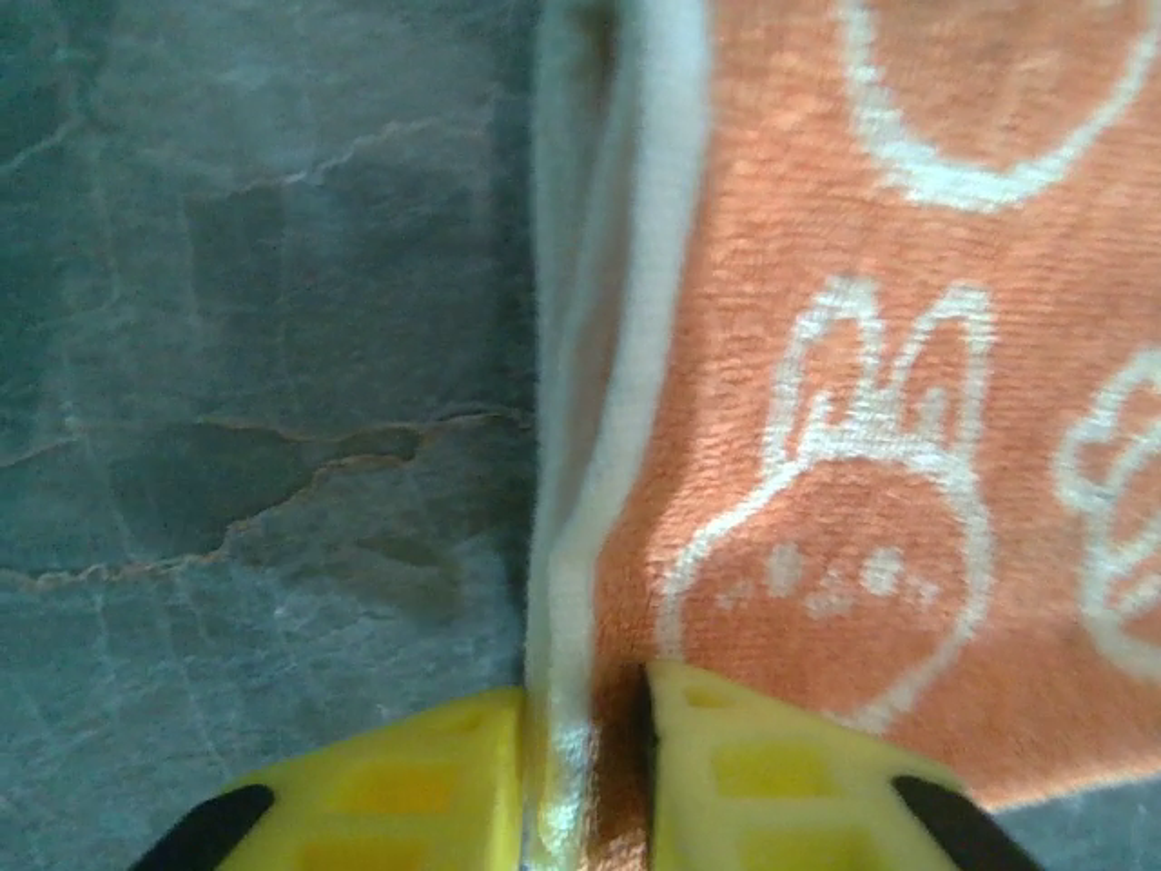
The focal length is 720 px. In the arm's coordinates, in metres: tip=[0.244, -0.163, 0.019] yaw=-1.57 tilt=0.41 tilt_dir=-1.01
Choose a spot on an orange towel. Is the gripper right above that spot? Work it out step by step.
Orange towel: at (848, 234)
Spot straight below the gripper: (580, 701)
Offset right in the image ≈ 0.037 m
Offset up in the image ≈ 0.059 m
Image right, in the arm's axes = (cos(yaw), sin(yaw)) = (cos(-1.57), sin(-1.57)) = (0.001, -1.000)
Image up, in the arm's axes = (-sin(yaw), cos(yaw)) = (1.000, 0.001)
Move = offset right × image right + offset up × image up = 0.037 × (0.001, -1.000) + 0.059 × (1.000, 0.001) = (0.059, -0.037) m
New position = tip + move = (0.244, -0.163) + (0.059, -0.037) = (0.303, -0.200) m
Length of the move = √(0.059² + (-0.037)²) = 0.070 m
Lined up (within 0.02 m)? 0.070 ≥ 0.02, so no
